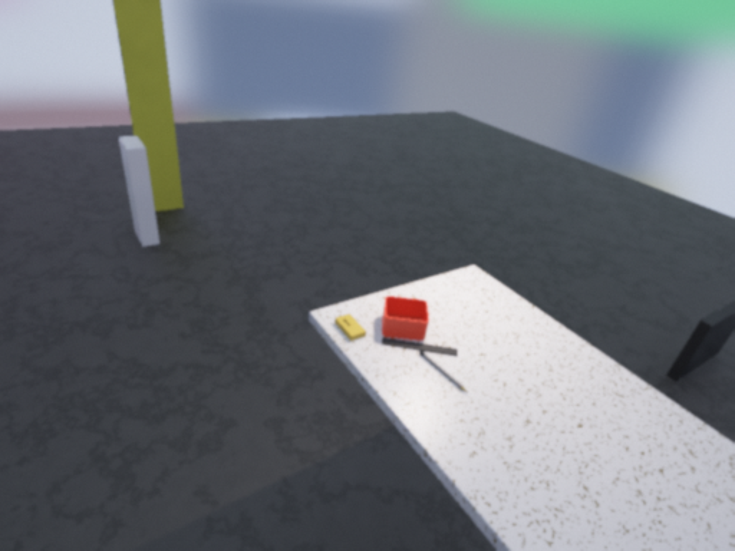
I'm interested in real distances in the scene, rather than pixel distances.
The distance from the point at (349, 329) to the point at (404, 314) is 165 mm.
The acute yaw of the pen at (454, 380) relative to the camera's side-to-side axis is 52 deg.
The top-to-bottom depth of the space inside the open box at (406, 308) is 54 mm.
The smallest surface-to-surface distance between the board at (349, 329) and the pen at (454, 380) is 130 mm.
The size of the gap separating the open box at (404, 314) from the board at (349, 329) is 41 mm.
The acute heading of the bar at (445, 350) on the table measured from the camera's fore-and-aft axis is 88 deg.
